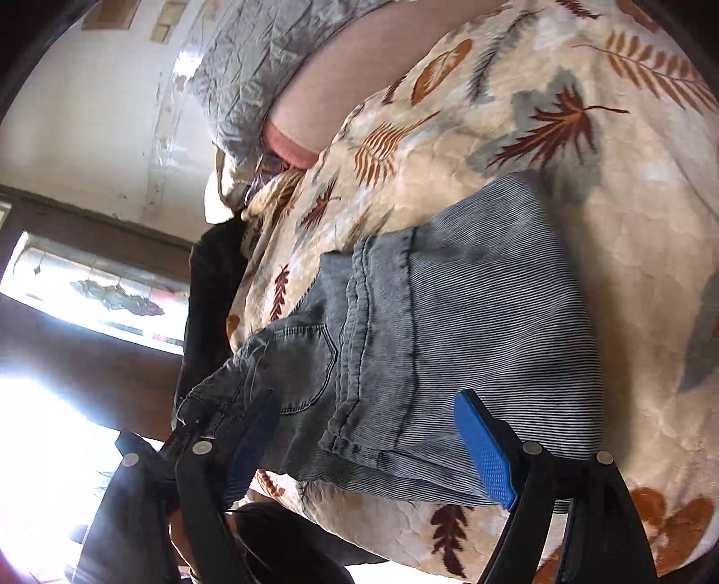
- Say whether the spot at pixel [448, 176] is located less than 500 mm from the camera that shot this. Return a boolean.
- True
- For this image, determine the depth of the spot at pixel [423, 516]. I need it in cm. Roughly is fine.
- 15 cm.
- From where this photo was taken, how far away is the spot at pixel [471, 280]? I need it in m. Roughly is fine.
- 0.15 m.
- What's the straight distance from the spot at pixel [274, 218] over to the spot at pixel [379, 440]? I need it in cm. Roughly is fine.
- 60 cm.
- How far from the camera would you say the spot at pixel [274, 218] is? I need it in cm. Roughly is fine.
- 62 cm.
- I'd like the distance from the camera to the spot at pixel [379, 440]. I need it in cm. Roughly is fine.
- 18 cm.
